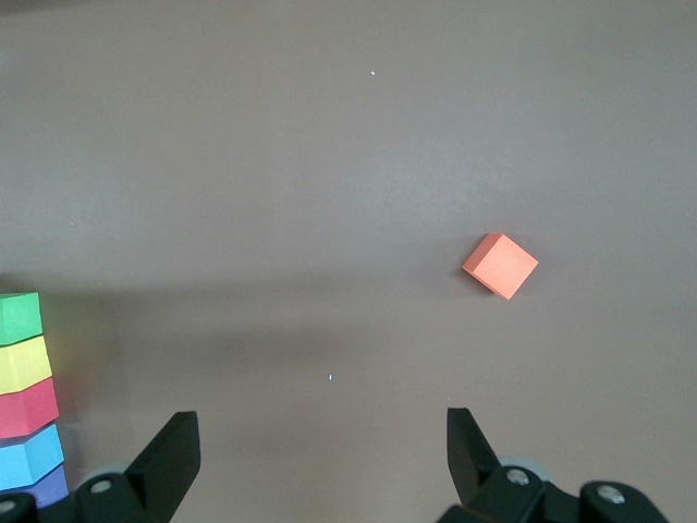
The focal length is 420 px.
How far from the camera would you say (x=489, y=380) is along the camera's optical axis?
603 mm

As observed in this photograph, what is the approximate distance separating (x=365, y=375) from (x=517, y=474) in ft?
1.685

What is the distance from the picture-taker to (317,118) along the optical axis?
577 millimetres

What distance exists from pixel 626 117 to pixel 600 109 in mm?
37

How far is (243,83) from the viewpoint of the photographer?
1.887 ft

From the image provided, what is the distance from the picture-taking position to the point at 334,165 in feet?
1.909

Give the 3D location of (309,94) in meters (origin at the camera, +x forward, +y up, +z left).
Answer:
(0.574, 0.231, 0.056)

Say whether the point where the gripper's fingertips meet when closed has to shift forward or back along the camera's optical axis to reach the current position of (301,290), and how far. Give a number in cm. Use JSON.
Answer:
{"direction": "forward", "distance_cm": 43.5}

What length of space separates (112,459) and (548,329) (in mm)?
669

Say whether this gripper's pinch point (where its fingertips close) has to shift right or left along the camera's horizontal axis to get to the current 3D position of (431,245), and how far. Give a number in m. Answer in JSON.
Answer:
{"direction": "right", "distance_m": 0.123}

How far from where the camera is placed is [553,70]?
22.12 inches

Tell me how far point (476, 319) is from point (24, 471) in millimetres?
655

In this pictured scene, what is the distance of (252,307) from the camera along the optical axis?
0.603 metres

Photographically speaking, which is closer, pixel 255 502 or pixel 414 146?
pixel 414 146

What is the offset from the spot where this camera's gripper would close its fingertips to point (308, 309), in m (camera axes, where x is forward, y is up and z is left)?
(0.437, -0.007, 0.050)

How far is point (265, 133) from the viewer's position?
1.905 feet

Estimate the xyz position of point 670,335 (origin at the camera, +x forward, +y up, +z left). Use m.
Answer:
(0.589, -0.101, -0.451)

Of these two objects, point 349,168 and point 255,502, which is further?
point 255,502

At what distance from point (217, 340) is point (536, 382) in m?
0.463

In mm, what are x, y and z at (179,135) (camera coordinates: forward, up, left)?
(584, 178, 240)

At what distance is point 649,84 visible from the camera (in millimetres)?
559

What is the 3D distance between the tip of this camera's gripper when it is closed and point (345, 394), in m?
0.465

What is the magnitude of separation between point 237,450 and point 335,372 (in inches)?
7.49

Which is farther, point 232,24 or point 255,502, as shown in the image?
point 255,502

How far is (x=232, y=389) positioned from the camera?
2.014ft
